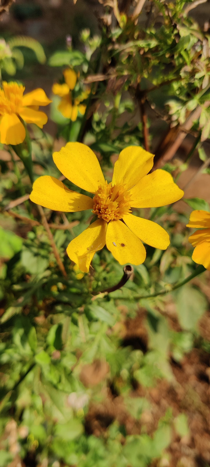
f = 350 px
**Say the depth of the yellow petal at [58, 196].**
~4.2 in

**the yellow marigold-like bloom at [109, 202], width**
~1.7 in

**What's the z-distance of the yellow marigold-like bloom at [109, 202] from the camera?**
~4.3 in

**what length is the yellow petal at [58, 196]**
~0.7 in

**Need depth of the out-of-focus leaf at [190, 306] from the camera.**
~8.1 in

